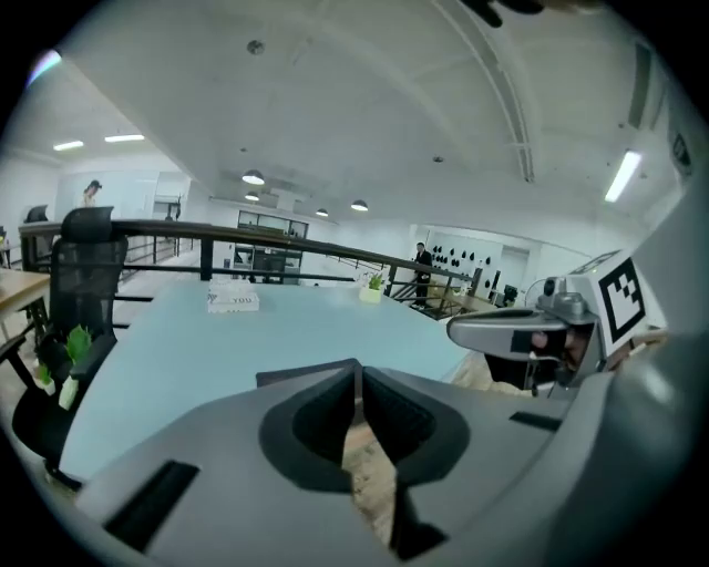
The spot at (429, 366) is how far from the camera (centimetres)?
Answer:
About 42.4 centimetres from the camera.
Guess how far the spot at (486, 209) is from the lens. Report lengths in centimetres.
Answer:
290.2 centimetres.
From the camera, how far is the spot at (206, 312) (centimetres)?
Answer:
Around 40.5 centimetres.
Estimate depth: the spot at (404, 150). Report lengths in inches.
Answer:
114.5 inches or so.
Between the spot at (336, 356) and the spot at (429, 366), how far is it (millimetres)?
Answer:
My estimate is 265 millimetres.
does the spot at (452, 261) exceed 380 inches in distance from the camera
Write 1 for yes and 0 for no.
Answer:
0
